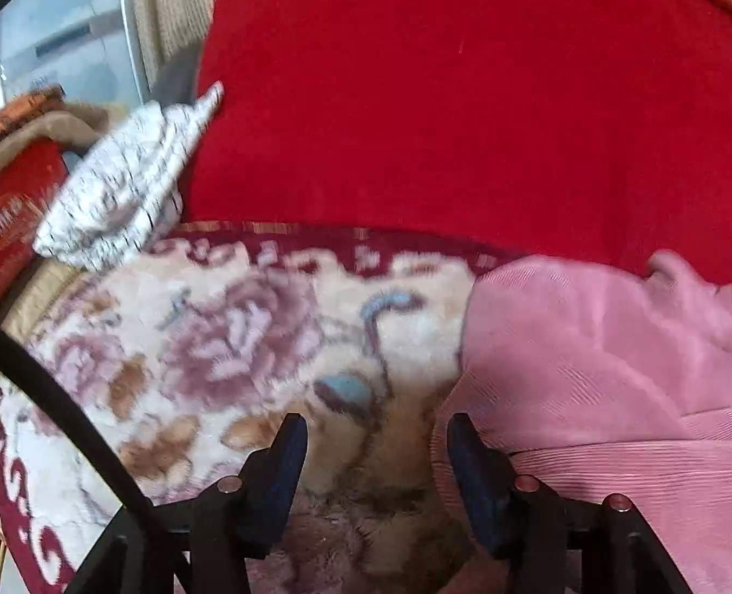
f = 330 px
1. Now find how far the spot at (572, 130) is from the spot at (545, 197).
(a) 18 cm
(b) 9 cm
(b)
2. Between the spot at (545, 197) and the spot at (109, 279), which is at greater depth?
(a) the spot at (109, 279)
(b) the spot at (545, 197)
(a)
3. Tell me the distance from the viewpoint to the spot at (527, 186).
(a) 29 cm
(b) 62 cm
(a)
